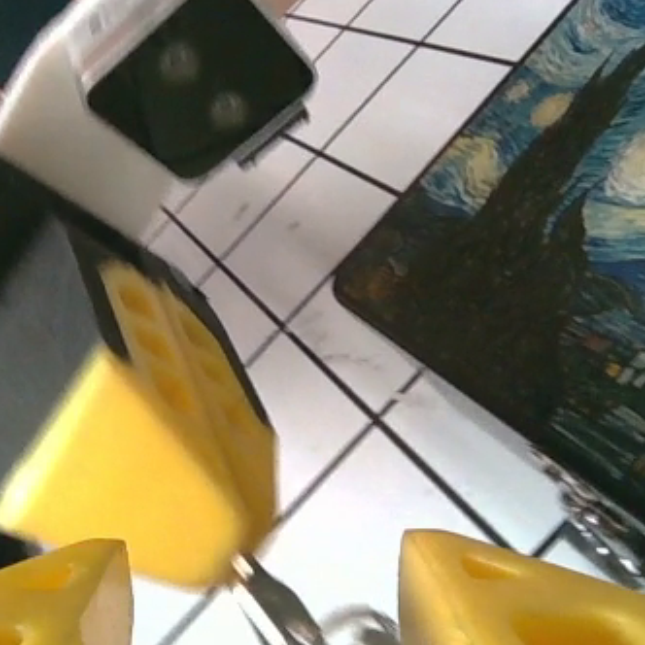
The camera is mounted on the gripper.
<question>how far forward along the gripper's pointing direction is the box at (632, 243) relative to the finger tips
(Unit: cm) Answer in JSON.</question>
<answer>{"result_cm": 13.2}</answer>
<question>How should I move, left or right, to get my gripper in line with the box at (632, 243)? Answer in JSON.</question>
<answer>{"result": "right"}</answer>
